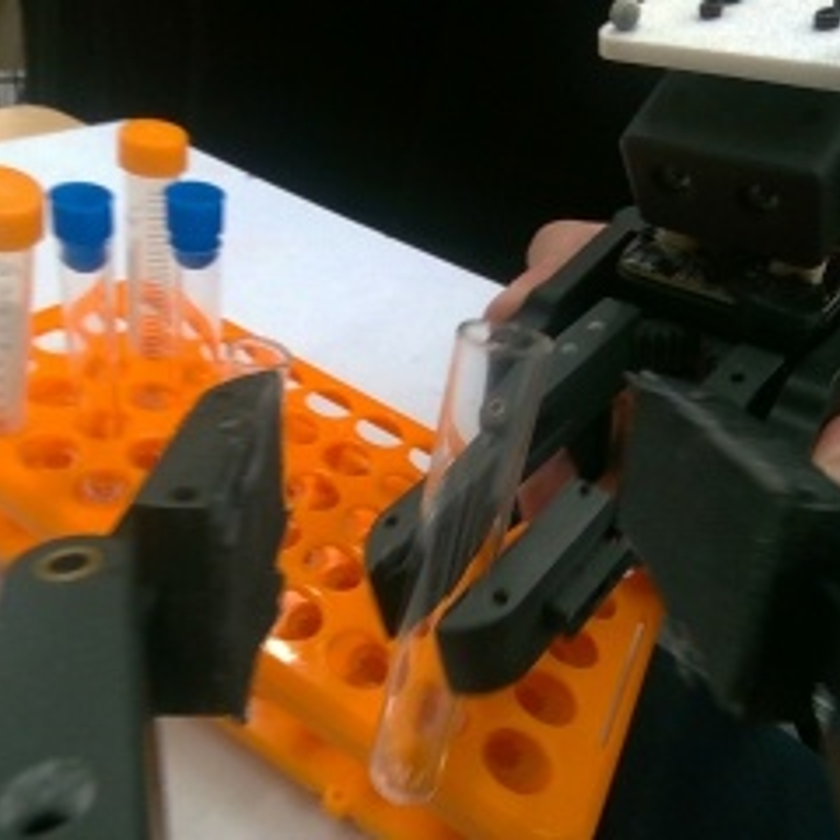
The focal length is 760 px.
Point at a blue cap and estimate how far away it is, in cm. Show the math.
Pixel: (82, 201)
Opposite edges: (80, 183), (80, 267)
Apparent size = 267 - 183 = 84 px
Actual size: about 2.1 cm
Distance from the camera = focal length * actual size / apparent size = 760 * 2.1 / 84 = 19.0 cm
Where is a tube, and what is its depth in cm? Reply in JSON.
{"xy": [498, 358], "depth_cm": 11.5}
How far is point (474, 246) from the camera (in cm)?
117.3
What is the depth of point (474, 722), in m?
0.188
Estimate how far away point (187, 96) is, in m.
1.387
